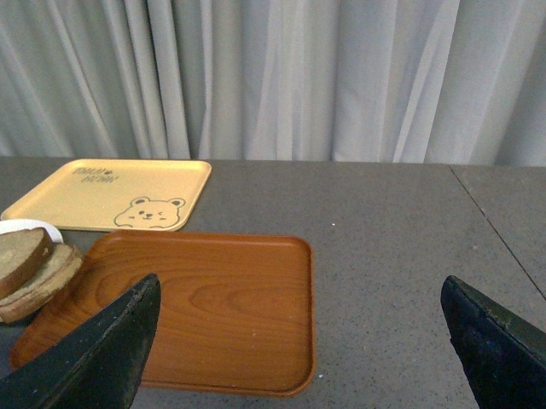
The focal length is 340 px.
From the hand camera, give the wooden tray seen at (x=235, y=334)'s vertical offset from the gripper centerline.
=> Down by 229 millimeters.
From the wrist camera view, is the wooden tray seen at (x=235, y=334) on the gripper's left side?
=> Yes.
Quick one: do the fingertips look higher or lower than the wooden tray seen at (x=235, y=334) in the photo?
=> Higher.
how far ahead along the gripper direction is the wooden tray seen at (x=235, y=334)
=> 170 millimeters.
